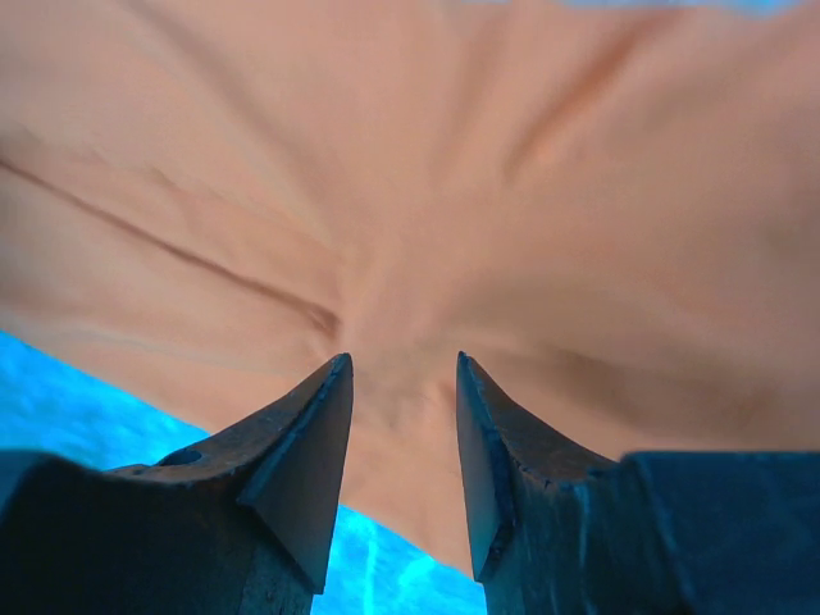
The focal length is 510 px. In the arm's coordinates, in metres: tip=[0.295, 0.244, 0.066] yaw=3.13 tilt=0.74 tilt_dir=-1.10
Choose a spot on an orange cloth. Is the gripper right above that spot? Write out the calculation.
Orange cloth: pixel (254, 188)
Spot straight below the gripper: (465, 320)
Offset right in the picture ≈ -0.099 m
Offset up in the picture ≈ 0.051 m
Picture right, in the arm's axes = (cos(yaw), sin(yaw)) = (cos(3.13), sin(3.13)) = (-1.000, 0.012)
Picture up, in the arm's axes = (-sin(yaw), cos(yaw)) = (-0.012, -1.000)
Move = offset right × picture right + offset up × picture up = -0.099 × (-1.000, 0.012) + 0.051 × (-0.012, -1.000) = (0.098, -0.052) m
New position = tip + move = (0.295, 0.244) + (0.098, -0.052) = (0.393, 0.192) m
Length of the move = √(0.098² + (-0.052)²) = 0.111 m
Lined up (within 0.02 m)? 0.111 ≥ 0.02, so no
